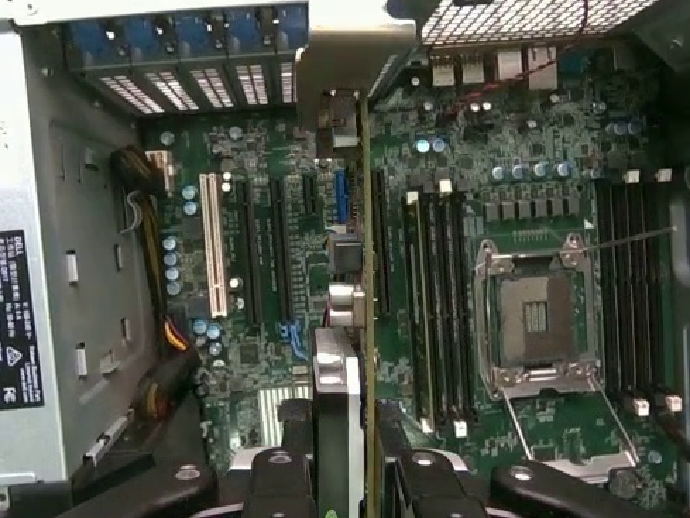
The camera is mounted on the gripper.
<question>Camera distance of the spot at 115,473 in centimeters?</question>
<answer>21.5 centimetres</answer>
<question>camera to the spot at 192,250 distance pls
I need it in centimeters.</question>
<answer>33.8 centimetres</answer>
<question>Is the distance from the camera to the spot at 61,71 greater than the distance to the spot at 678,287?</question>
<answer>No</answer>
